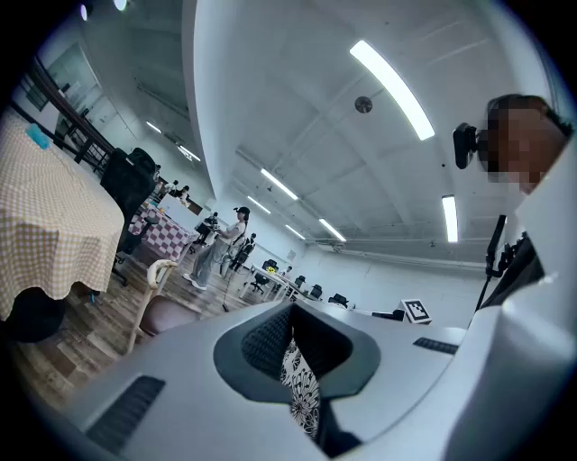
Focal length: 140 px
how about the point at column 279, row 232, is it farther than 5 meters from the camera
Yes or no?

yes

Depth estimate for the point at column 331, row 123, please.

approx. 2.33 meters

Calculate the distance from the point at column 331, row 123 to the point at column 201, row 267.

approx. 3.73 meters

Which one is closer to the lens, the point at column 350, row 173 or the point at column 289, row 160, in this image?

the point at column 350, row 173

Let me know the depth of the point at column 413, row 279.

approx. 2.81 meters

Estimate the camera's range to the point at column 249, row 113.

approx. 2.86 meters

Depth of the point at column 201, row 267 from the viewer?

approx. 2.07 meters

Any idea how far the point at column 249, row 113 is from the point at column 289, row 160?

approx. 1.73 meters

